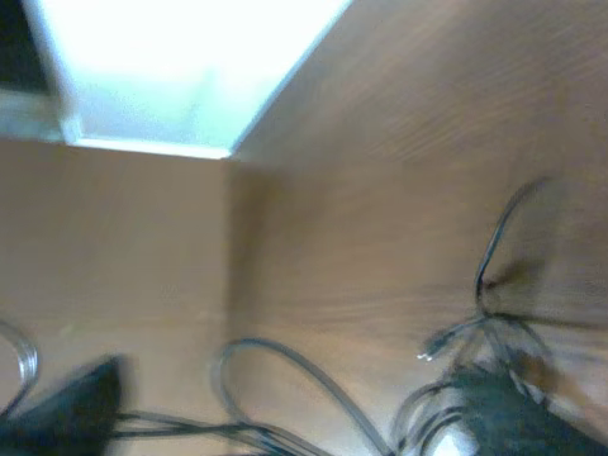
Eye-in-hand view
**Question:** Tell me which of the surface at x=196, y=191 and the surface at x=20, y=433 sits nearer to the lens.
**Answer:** surface at x=20, y=433

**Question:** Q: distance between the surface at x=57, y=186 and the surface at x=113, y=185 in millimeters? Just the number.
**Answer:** 115

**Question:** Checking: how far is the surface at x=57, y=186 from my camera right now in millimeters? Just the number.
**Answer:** 902

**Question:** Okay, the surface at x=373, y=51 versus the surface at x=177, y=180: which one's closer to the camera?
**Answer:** surface at x=373, y=51

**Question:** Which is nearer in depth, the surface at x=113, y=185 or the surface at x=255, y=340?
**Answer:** surface at x=255, y=340

